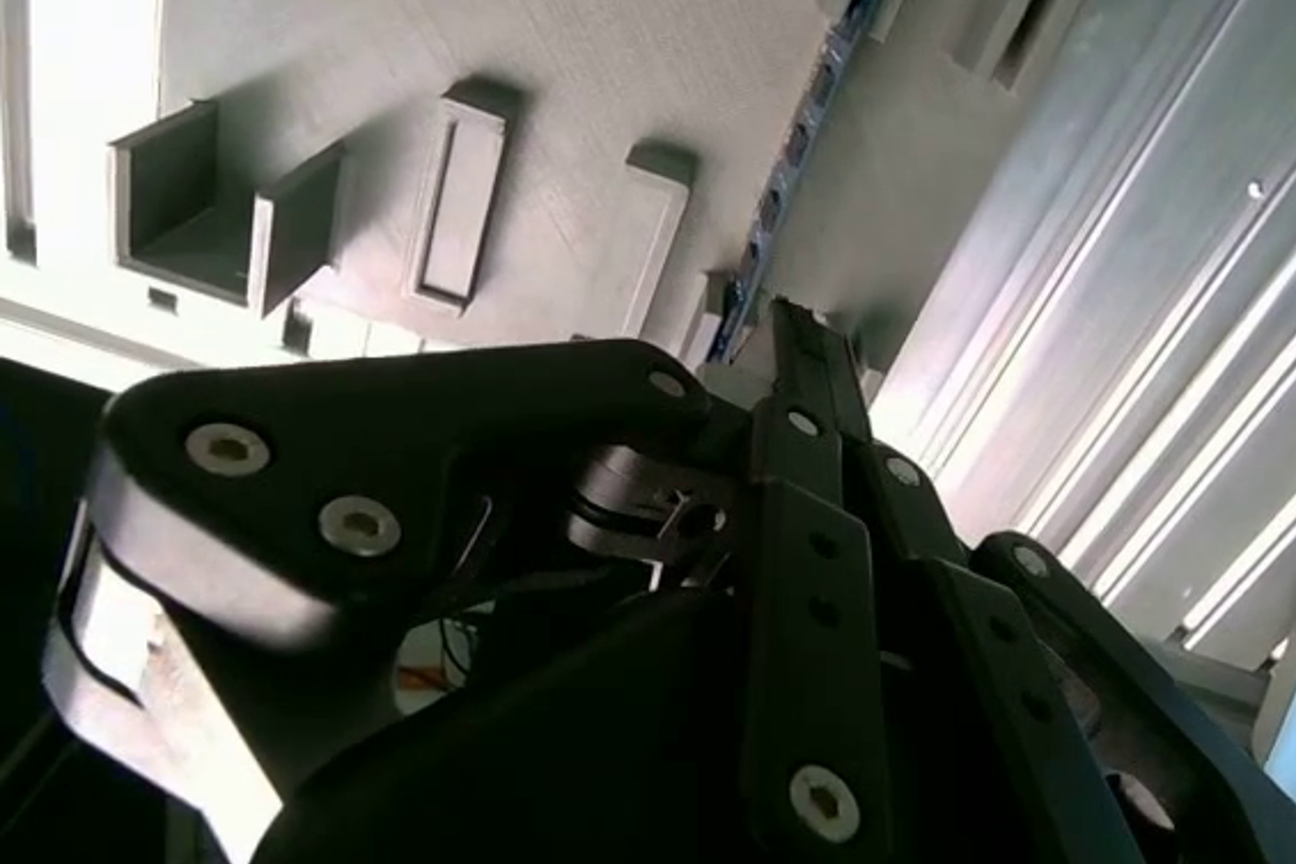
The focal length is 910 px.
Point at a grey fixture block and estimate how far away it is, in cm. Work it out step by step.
Location: (475, 111)
Endpoints: (432, 304), (485, 81)
Size in pixels = √((485 − 432)² + (304 − 81)²) = 229 px
Real size ≈ 6.0 cm
Distance from the camera = focal length × real size / size in pixels = 910 × 6.0 / 229 = 23.8 cm
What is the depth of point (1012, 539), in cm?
12.7
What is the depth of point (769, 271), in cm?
25.2
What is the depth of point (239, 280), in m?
0.226
